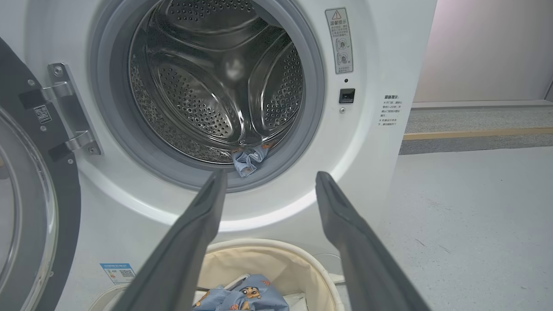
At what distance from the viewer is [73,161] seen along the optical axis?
1.060ft

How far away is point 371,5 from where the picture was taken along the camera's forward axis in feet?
0.87

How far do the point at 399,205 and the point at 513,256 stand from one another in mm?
349

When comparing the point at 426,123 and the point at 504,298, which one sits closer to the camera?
the point at 504,298

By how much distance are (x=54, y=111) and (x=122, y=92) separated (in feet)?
0.29

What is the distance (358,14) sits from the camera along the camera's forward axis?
0.912 ft

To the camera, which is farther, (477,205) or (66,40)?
(477,205)

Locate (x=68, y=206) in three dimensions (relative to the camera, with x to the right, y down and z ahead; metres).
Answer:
(-0.303, 0.074, 0.315)

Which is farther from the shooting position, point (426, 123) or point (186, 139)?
point (426, 123)

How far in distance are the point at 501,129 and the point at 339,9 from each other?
1469 mm

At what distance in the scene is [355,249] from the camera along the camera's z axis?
2.62 inches

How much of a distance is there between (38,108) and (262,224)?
378 millimetres

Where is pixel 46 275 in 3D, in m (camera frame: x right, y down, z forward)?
(-0.235, 0.123, 0.217)

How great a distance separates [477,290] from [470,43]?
137.3 cm

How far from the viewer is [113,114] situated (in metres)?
0.33

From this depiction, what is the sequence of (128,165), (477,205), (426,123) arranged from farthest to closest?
(426,123) > (477,205) > (128,165)

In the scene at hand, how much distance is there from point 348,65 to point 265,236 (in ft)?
1.14

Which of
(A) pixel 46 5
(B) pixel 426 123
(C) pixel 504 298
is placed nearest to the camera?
(A) pixel 46 5

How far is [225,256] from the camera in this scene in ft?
1.47

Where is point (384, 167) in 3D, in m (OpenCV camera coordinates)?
(0.187, 0.021, 0.386)

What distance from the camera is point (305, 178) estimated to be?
414 millimetres

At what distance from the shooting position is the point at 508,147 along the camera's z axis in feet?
3.98

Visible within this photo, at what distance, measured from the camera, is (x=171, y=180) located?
39.7cm
